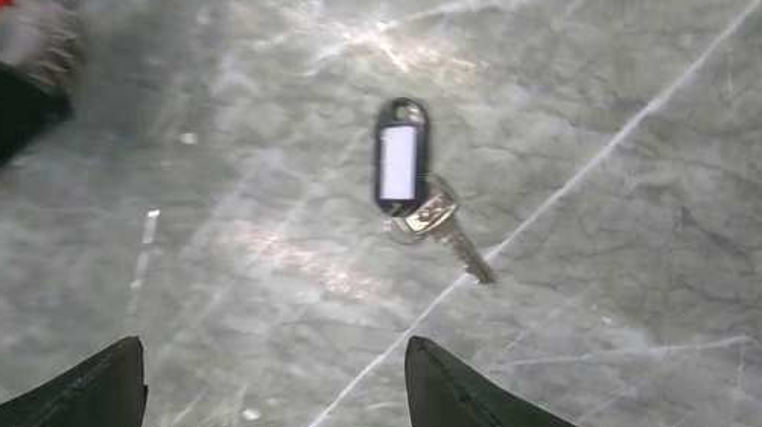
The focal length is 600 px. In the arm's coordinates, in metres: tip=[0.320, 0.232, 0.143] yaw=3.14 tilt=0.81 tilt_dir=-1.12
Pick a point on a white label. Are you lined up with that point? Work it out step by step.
White label: at (399, 142)
Going straight down, the gripper lands at: (406, 274)
Error right in the picture ≈ -0.003 m
Error up in the picture ≈ 0.057 m
Picture right, in the arm's axes = (cos(yaw), sin(yaw)) = (cos(3.14), sin(3.14)) = (-1.000, 0.002)
Picture up, in the arm's axes = (-sin(yaw), cos(yaw)) = (-0.002, -1.000)
Move = error right · picture right + error up · picture up = -0.003 · (-1.000, 0.002) + 0.057 · (-0.002, -1.000) = (0.003, -0.057) m
New position = tip + move = (0.320, 0.232) + (0.003, -0.057) = (0.323, 0.175) m
Distance to move = √(0.003² + (-0.057)²) = 0.057 m
Lined up (within 0.02 m)? 0.057 ≥ 0.02, so no
